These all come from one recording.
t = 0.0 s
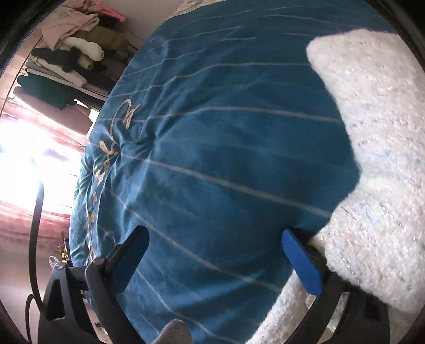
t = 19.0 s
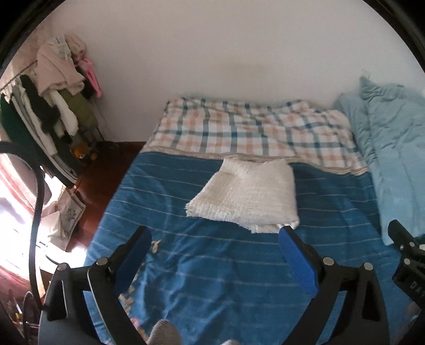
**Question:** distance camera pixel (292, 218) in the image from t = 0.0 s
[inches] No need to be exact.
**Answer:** Roughly 4 in

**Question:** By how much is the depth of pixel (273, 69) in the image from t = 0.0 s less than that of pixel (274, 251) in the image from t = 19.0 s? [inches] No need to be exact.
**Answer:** 12 in

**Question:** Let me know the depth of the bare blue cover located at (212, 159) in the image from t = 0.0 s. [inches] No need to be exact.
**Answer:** Roughly 5 in

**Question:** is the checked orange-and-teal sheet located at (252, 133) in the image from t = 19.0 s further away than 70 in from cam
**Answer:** No

